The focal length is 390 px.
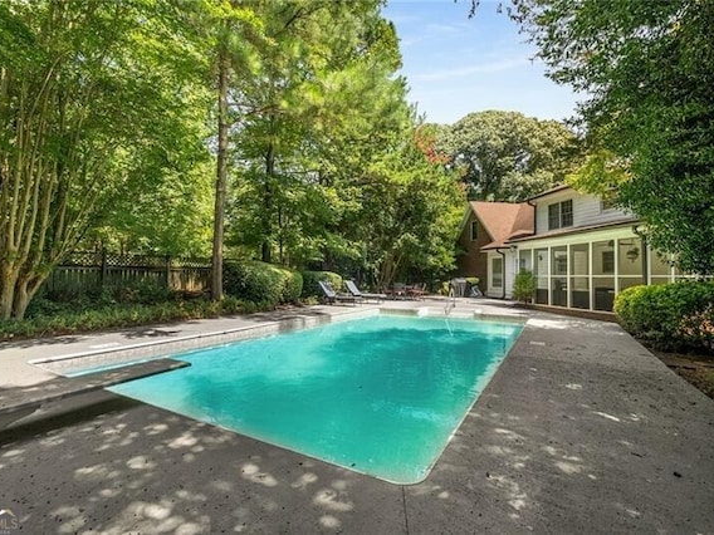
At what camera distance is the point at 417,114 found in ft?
67.6

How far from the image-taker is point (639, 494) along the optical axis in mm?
2651

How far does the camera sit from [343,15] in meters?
12.1

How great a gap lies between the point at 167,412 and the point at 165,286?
9.00m

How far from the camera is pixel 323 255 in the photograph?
750 inches

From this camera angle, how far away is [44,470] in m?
2.79

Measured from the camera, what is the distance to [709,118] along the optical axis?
431cm

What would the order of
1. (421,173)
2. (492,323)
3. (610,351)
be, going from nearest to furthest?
(610,351) < (492,323) < (421,173)

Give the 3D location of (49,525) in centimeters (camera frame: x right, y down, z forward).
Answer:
(-178, 149, 218)

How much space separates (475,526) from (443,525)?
185mm

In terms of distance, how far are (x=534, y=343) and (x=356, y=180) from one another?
1287 cm

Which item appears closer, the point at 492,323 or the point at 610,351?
the point at 610,351

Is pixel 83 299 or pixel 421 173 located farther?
pixel 421 173

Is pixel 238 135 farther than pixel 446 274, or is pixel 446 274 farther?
pixel 446 274

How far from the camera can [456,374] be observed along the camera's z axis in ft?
23.5

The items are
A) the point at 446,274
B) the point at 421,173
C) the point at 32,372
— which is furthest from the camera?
the point at 446,274

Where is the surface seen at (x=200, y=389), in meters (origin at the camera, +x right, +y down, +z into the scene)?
(-2.36, 1.85, 5.76)

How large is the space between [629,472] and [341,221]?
17399 millimetres

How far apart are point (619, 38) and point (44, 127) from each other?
9.84 metres

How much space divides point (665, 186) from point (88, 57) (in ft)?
30.7

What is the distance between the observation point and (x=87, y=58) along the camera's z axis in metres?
7.00

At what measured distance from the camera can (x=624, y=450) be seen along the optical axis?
3325mm

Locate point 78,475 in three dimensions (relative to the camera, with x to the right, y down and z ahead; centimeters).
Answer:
(-201, 150, 272)
